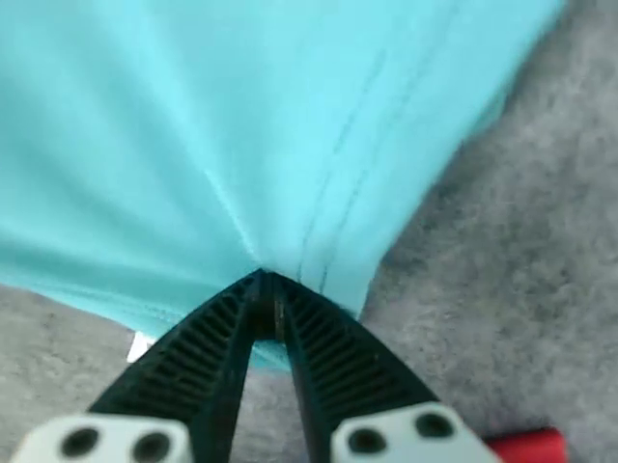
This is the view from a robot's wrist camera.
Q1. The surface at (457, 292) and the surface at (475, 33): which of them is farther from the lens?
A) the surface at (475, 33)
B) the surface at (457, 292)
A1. B)

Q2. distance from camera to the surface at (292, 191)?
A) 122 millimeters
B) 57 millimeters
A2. A)

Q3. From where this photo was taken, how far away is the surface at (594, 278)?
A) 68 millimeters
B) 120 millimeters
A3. B)

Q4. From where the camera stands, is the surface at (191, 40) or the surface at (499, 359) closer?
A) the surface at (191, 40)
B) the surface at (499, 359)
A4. A)

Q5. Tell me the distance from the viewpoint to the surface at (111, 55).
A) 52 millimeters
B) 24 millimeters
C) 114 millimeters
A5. C)

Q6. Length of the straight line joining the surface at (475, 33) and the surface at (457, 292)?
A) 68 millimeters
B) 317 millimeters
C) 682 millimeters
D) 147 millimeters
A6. A)

